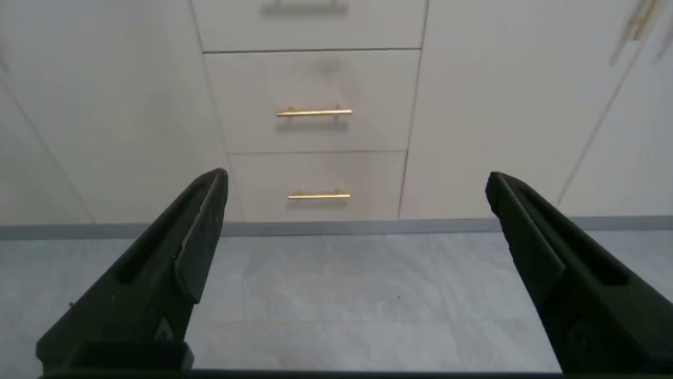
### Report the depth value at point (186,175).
0.833 m.

